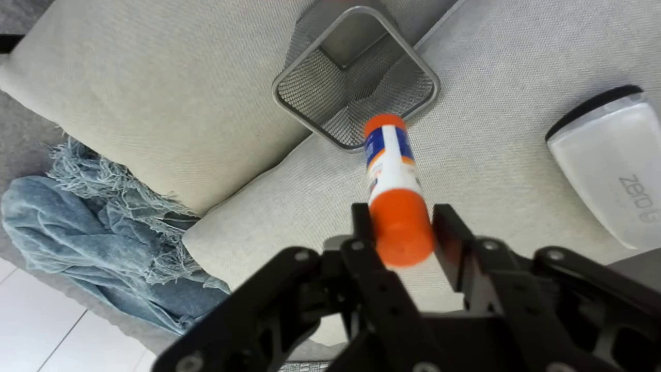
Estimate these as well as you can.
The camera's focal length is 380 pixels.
Q: Grasp planning: width of the glue stick?
A: about 2.5 cm
Q: Along the viewing direction, how far away is the glue stick?
A: about 18.7 cm
